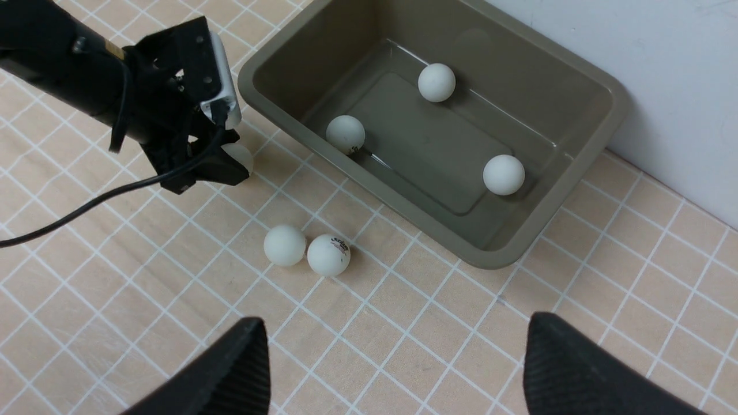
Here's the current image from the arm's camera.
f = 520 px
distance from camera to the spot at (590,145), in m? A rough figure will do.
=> It's about 0.46 metres away.
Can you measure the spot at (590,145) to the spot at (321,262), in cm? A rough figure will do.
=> About 26 centimetres.
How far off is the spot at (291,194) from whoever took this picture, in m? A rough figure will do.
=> 0.54 metres or so.
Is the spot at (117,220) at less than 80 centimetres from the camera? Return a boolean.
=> True
